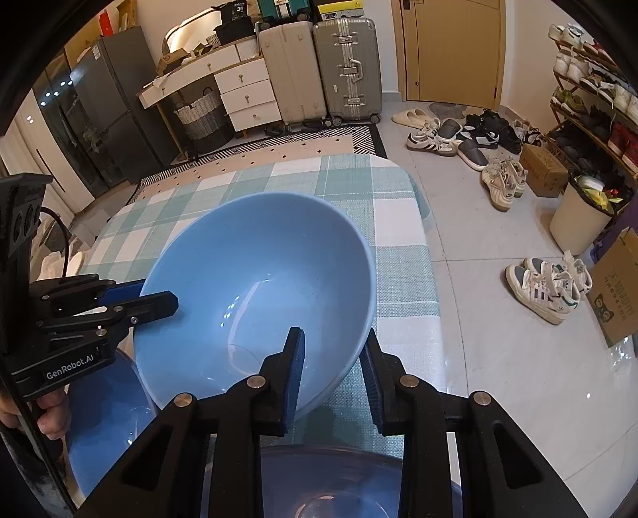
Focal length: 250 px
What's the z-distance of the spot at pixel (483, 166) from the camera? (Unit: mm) roughly 1050 mm
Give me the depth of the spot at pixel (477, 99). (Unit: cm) roughly 168.0 cm
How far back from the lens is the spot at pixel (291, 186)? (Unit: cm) roughly 35.0 cm
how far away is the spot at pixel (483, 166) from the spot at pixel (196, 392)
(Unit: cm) roughly 146.5 cm
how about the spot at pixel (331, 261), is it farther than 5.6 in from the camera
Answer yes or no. yes
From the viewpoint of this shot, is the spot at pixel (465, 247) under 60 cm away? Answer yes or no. no
